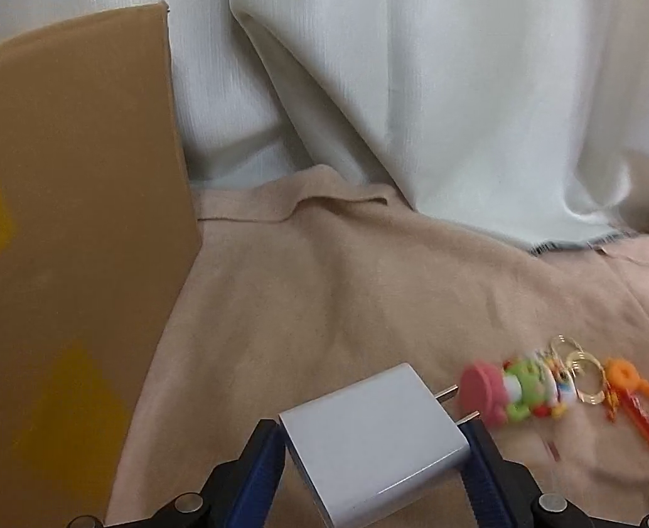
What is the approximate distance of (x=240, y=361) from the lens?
181mm

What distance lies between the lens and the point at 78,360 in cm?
12.2

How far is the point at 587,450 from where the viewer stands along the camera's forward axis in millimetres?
129

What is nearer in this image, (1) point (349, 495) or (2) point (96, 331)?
(1) point (349, 495)

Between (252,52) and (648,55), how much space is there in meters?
0.269

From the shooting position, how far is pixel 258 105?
10.54 inches

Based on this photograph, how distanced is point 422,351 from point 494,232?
0.123 m

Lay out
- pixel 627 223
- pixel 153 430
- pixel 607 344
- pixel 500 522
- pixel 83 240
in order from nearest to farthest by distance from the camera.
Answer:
pixel 500 522
pixel 83 240
pixel 153 430
pixel 607 344
pixel 627 223

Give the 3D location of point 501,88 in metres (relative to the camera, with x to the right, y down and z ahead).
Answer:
(0.117, -0.128, 0.230)

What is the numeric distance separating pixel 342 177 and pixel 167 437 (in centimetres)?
20.3

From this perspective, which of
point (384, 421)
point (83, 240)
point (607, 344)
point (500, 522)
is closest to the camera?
point (500, 522)

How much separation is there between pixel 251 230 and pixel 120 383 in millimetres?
147

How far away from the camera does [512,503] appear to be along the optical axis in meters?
0.061

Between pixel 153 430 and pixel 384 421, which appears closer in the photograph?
pixel 384 421

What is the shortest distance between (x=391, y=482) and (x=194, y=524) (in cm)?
4.8

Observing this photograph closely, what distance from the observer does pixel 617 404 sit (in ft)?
0.475

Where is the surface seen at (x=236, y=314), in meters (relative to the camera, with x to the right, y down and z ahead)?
(-0.048, 0.027, 0.206)

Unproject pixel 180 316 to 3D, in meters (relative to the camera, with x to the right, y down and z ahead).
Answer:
(-0.083, 0.028, 0.208)

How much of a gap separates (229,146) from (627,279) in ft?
1.062

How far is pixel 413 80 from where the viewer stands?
0.731 feet

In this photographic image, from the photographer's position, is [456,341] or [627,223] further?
[627,223]

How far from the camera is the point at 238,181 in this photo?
0.323 meters

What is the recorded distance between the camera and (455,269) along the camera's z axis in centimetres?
23.1
